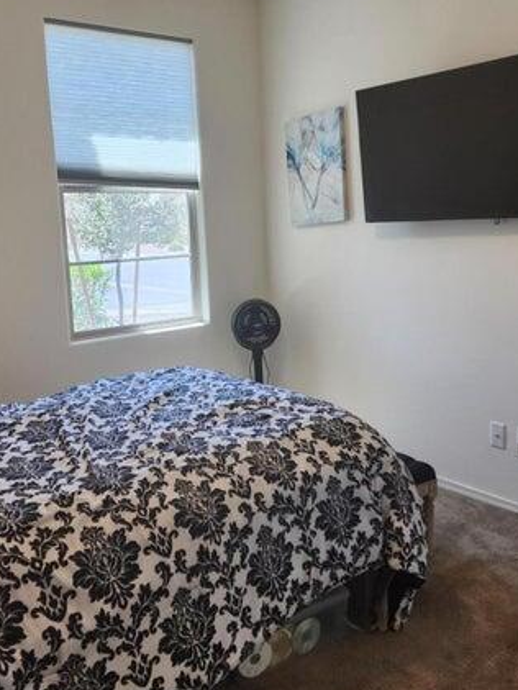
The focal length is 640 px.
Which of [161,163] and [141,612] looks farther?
[161,163]

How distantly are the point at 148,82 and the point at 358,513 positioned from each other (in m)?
2.61

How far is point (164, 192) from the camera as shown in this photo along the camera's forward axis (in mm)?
3653

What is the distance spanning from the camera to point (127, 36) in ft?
11.0

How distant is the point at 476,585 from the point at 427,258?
60.6 inches

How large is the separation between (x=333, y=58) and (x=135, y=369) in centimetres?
205

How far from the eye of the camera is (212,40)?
3.66 metres

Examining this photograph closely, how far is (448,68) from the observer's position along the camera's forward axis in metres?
2.94

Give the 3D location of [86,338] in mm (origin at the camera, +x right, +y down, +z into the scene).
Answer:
(-933, -38, 3442)

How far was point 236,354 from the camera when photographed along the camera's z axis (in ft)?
13.2

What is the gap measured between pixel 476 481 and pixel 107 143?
101 inches

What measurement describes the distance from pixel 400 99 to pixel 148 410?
187 centimetres

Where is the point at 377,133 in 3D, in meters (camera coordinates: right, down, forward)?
(0.59, -1.05, 3.13)

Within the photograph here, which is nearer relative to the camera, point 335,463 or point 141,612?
point 141,612

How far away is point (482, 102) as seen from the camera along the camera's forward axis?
2677 mm

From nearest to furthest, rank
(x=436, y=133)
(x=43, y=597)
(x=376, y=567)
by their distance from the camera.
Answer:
(x=43, y=597) → (x=376, y=567) → (x=436, y=133)

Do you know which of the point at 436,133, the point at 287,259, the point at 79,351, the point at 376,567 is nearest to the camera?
the point at 376,567

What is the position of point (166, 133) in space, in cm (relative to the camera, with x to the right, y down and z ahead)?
(-53, -120, 358)

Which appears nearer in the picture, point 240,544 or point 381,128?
point 240,544

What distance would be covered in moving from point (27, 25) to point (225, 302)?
6.00 ft

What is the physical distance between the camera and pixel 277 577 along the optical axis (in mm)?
1893

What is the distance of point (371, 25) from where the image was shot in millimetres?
3239

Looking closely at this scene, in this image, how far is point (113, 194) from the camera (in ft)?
11.4
